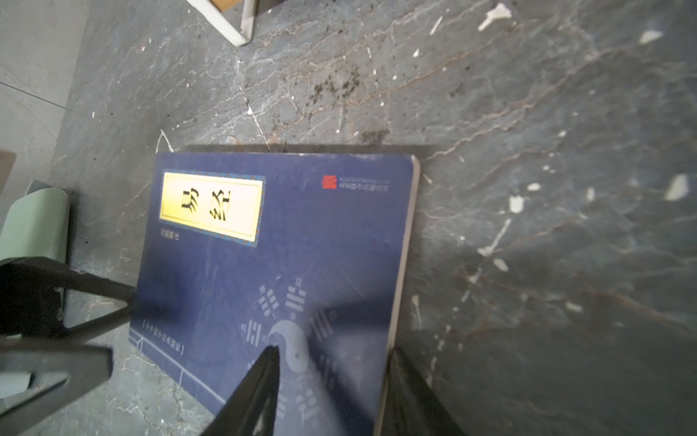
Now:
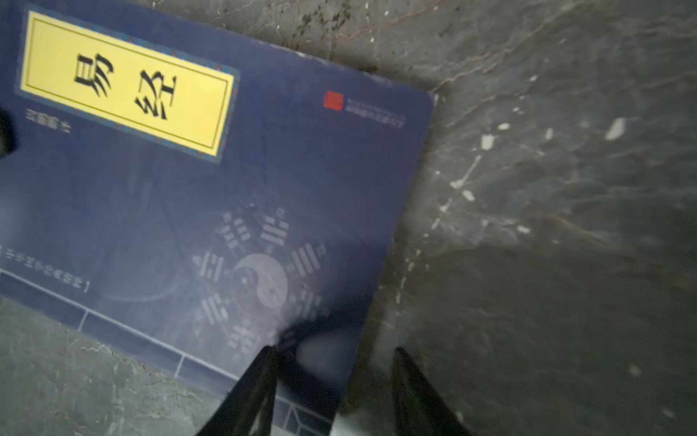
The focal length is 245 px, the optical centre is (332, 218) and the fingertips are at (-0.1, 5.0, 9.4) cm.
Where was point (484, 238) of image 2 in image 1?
[525, 315]
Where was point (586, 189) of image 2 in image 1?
[649, 260]
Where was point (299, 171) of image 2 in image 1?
[310, 247]
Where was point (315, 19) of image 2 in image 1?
[326, 88]
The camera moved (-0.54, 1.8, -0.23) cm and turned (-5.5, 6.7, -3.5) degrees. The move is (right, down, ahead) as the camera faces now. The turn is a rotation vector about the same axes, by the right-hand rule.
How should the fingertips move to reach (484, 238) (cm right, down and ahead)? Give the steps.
Same point in image 1: (525, 315)
Lens distortion: small
Corrected for the turn = (525, 315) rotated by (5.5, -6.7, 3.5) degrees = (472, 292)
Parallax in y = 292 - 238 = 54 px
Pixels from centre = 292 - 218 = 74 px
Depth = (focal length × move down - pixels from centre × move ahead) / parallax = (245 × 1.8 - 74 × (-0.23)) / 54 = (441 - (-17.02)) / 54 = 458.02 / 54 = 8.5 cm
Right of the camera = (x - centre x) × depth / focal length = (484 - 332) × 8.5 / 245 = 5.3 cm
Down from the camera = (y - centre y) × depth / focal length = (238 - 218) × 8.5 / 245 = 0.7 cm
From the fingertips = (right, down, depth) - fingertips = (5.3, 0.7, 8.5) - (-0.1, 5.0, 9.4) = (5.4, -4.3, -0.9) cm
Between the fingers? no
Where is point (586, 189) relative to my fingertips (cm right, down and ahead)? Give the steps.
Same point in image 1: (649, 260)
Lens distortion: small
Corrected for the turn = (649, 260) rotated by (5.5, -6.7, 3.5) degrees = (577, 248)
Parallax in y = 248 - 189 = 59 px
Pixels from centre = 248 - 218 = 30 px
Depth = (focal length × move down - pixels from centre × move ahead) / parallax = (245 × 1.8 - 30 × (-0.23)) / 59 = (441 - (-6.9)) / 59 = 447.9 / 59 = 7.6 cm
Right of the camera = (x - centre x) × depth / focal length = (586 - 332) × 7.6 / 245 = 7.9 cm
Down from the camera = (y - centre y) × depth / focal length = (189 - 218) × 7.6 / 245 = -0.9 cm
From the fingertips = (right, down, depth) - fingertips = (7.9, -0.9, 7.6) - (-0.1, 5.0, 9.4) = (8.0, -5.9, -1.8) cm
Between the fingers? no
